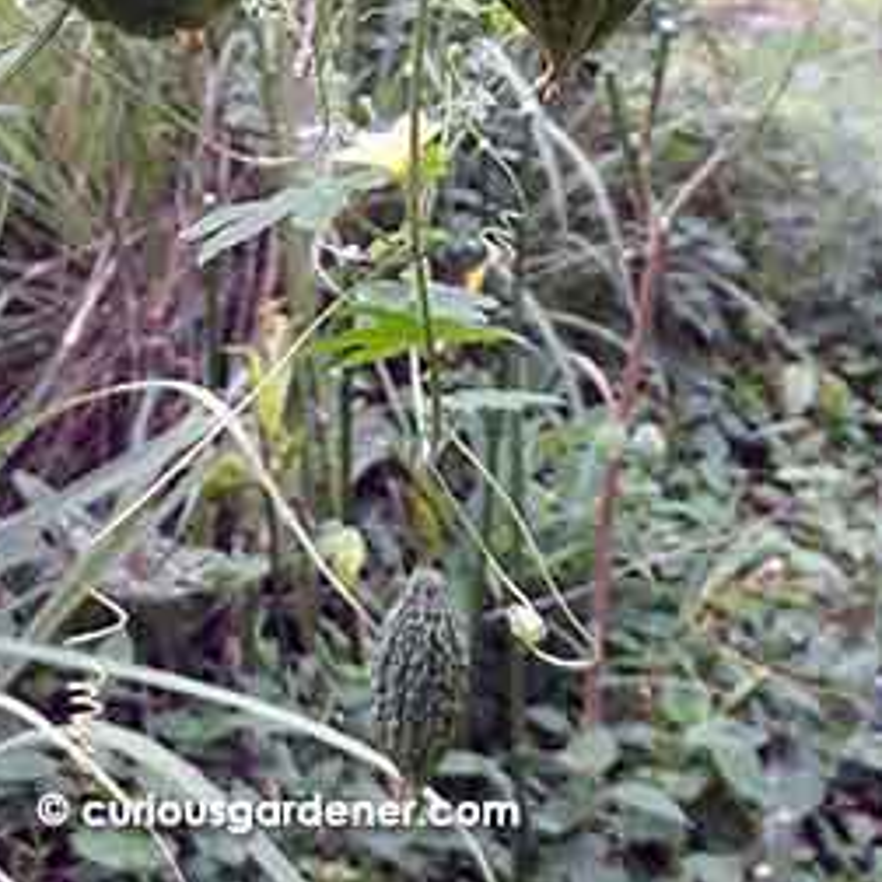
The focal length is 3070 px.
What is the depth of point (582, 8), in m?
0.736
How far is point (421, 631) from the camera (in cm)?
101.0
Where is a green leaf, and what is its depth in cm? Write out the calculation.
Position in the image: (439, 302)
Edges: (355, 295), (491, 309)
Apparent span = √((491 − 355)² + (309 − 295)²) = 137 px
Real span ≈ 4.9 cm
Distance = focal length × real span ÷ apparent span = 3070 × 4.9 ÷ 137 = 109.8 cm
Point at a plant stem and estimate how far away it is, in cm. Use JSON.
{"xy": [414, 124], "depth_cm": 90.3}
